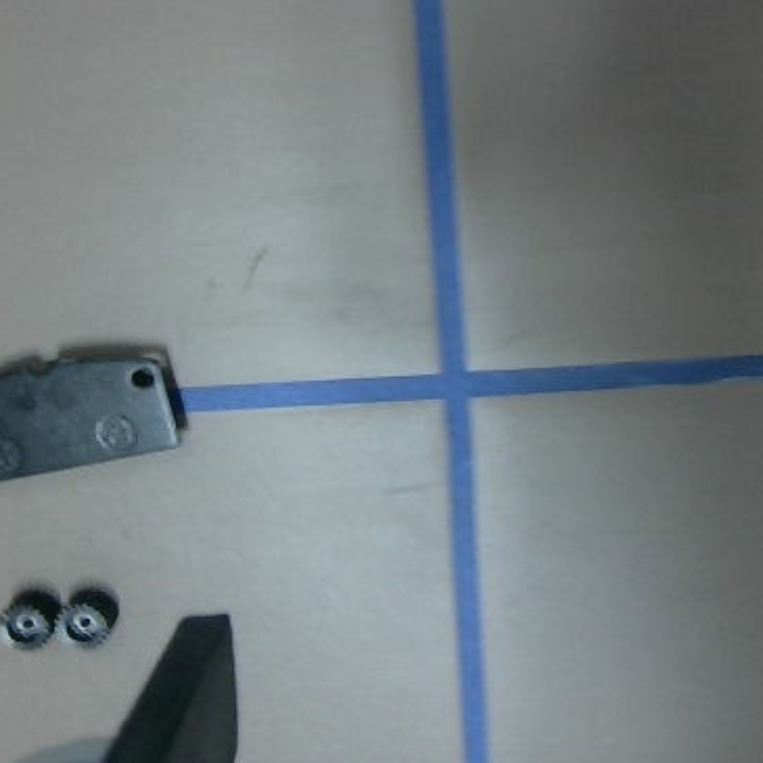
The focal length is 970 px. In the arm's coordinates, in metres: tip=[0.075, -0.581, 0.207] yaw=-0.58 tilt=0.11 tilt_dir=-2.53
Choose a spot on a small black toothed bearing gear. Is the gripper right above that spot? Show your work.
Small black toothed bearing gear: pixel (28, 623)
Spot straight below the gripper: (504, 319)
Error right in the picture ≈ -0.194 m
Error up in the picture ≈ -0.129 m
Picture right, in the arm's axes = (cos(yaw), sin(yaw)) = (cos(-0.58), sin(-0.58)) = (0.836, -0.548)
Picture up, in the arm's axes = (-sin(yaw), cos(yaw)) = (0.548, 0.836)
Move = error right × picture right + error up × picture up = -0.194 × (0.836, -0.548) + (-0.129) × (0.548, 0.836) = (-0.233, -0.002) m
New position = tip + move = (0.075, -0.581) + (-0.233, -0.002) = (-0.158, -0.583) m
Distance to move = √((-0.233)² + (-0.002)²) = 0.233 m
Lined up (within 0.02 m)? 0.233 ≥ 0.02, so no
